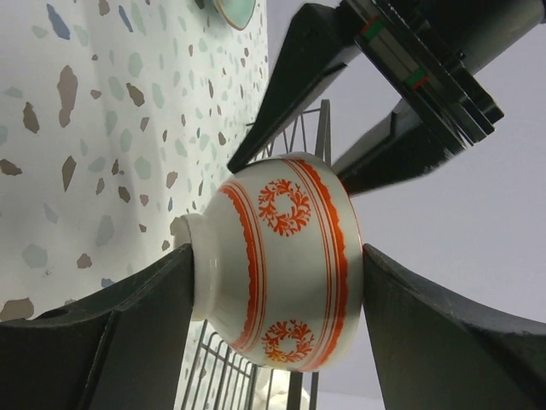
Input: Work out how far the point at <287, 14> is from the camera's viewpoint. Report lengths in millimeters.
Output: 579
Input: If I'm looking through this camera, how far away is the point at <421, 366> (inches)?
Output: 3.2
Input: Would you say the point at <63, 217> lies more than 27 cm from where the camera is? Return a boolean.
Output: False
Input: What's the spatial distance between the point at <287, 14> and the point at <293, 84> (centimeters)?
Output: 52.6
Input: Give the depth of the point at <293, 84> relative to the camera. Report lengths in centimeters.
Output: 13.8
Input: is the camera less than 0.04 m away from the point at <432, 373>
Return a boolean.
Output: False
